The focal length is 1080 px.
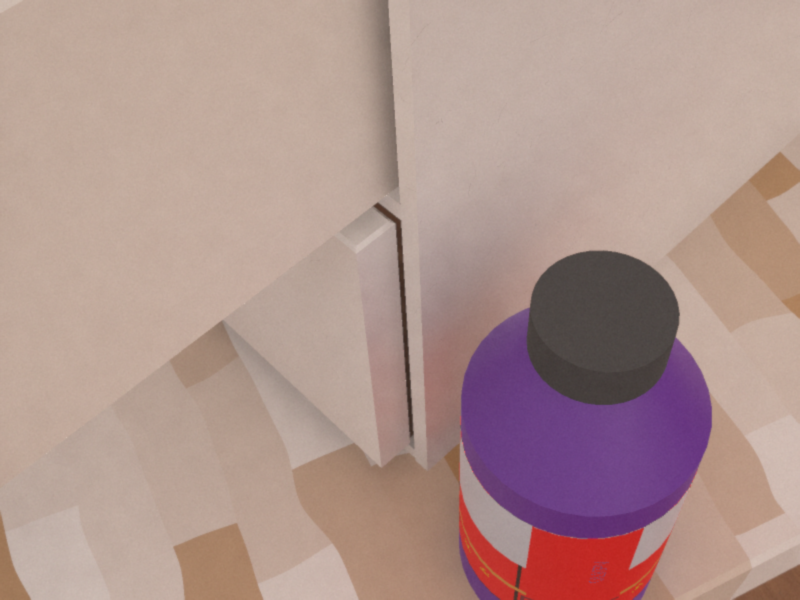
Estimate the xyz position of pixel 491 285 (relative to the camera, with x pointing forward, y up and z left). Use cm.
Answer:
(28.2, 0.4, -2.4)

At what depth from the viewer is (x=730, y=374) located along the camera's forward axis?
1.144 ft

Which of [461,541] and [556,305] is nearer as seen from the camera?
[556,305]

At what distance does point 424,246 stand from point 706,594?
0.481ft

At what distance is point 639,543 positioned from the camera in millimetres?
251

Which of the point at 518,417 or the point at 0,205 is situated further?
the point at 518,417

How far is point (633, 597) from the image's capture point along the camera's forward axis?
291mm

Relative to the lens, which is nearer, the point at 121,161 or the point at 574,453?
the point at 121,161

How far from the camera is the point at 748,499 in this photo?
32.4cm

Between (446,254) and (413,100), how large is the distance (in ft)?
0.186

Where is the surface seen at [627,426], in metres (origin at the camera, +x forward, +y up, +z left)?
(0.224, -0.026, -0.047)

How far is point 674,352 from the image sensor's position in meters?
0.236

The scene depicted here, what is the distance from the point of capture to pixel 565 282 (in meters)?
0.222

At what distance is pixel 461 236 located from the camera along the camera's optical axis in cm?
25.2

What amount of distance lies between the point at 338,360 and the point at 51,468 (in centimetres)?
10.9

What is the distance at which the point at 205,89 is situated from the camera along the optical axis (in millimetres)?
176

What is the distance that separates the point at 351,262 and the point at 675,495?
0.292ft
